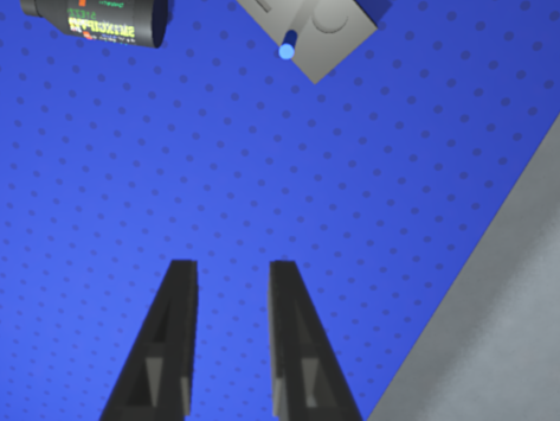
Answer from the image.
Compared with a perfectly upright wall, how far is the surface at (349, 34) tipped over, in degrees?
approx. 90 deg

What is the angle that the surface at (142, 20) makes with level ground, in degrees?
approx. 0 deg

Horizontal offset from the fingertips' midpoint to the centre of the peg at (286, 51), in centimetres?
approx. 2.5 cm

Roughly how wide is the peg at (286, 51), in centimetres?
approx. 1.1 cm

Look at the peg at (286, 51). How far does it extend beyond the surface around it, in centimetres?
approx. 5.6 cm

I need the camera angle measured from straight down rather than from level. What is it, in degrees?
approx. 29 deg

